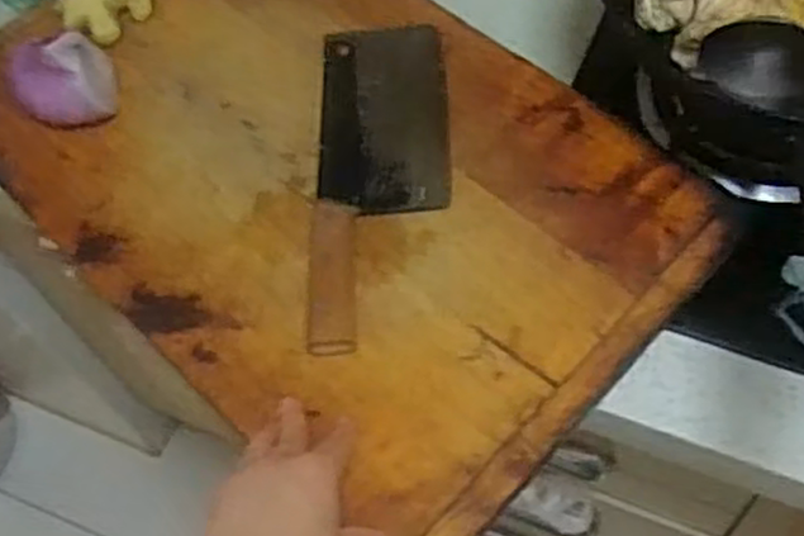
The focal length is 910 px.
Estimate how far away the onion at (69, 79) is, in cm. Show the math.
Opposite edges: (8, 77), (116, 77)
Real size ≈ 8.7 cm
Apparent size = 116 - 8 = 108 px
Depth = focal length * real size / apparent size = 910 * 8.7 / 108 = 73.3 cm
